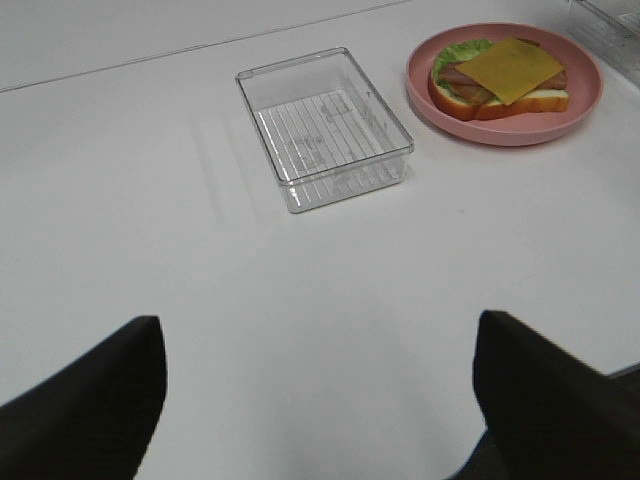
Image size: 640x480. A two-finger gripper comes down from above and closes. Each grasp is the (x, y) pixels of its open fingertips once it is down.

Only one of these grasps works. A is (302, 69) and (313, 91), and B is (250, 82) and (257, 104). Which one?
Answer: A

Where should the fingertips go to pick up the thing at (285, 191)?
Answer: [[362, 135], [415, 139]]

